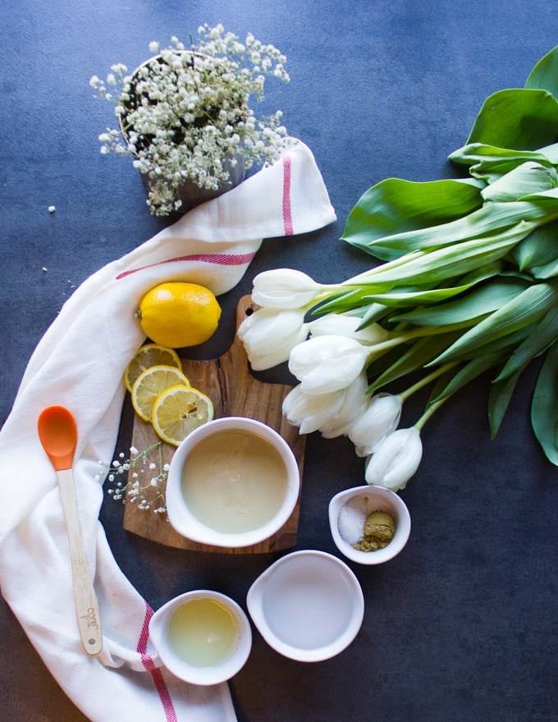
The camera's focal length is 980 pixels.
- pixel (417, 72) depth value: 42.3 inches
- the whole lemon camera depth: 38.1 inches
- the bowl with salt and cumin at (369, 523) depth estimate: 38.4 inches
